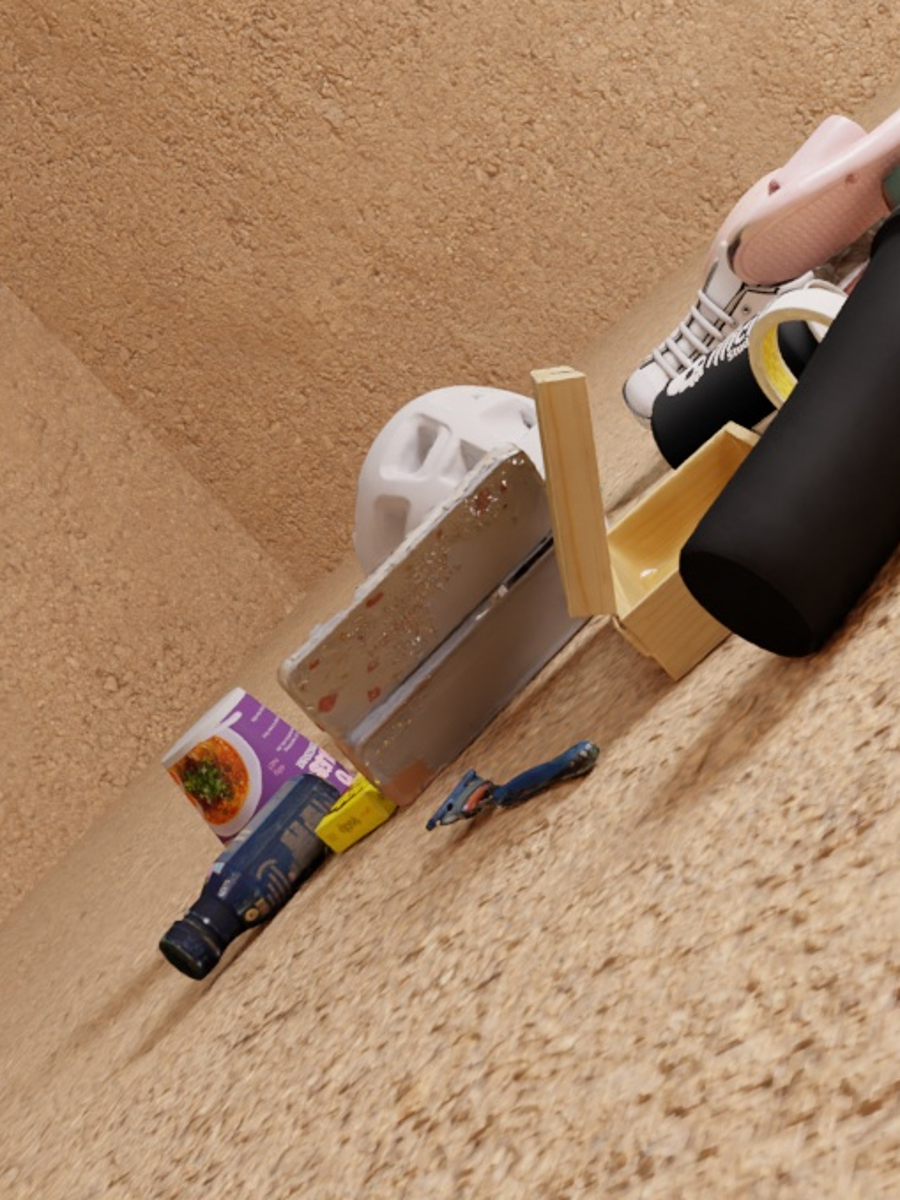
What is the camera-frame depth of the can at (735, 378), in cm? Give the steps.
Edges: (654, 443), (845, 295)
Real size across the line of sight ≈ 15.9 cm
Size in the image = √((845 − 654)² + (443 − 295)²) = 242 px
Focal length ≈ 1620 px
Distance = focal length × real size / size in the image = 1620 × 15.9 / 242 = 106.4 cm
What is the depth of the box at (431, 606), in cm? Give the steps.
Edges: (303, 711), (541, 473)
Real size across the line of sight ≈ 21.9 cm
Size in the image = √((541 − 303)² + (711 − 473)²) = 337 px
Distance = focal length × real size / size in the image = 1620 × 21.9 / 337 = 105.3 cm
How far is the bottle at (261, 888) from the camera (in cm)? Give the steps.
Edges: (335, 789), (171, 964)
Real size across the line of sight ≈ 16.6 cm
Size in the image = √((335 − 171)² + (964 − 789)²) = 240 px
Distance = focal length × real size / size in the image = 1620 × 16.6 / 240 = 112.1 cm
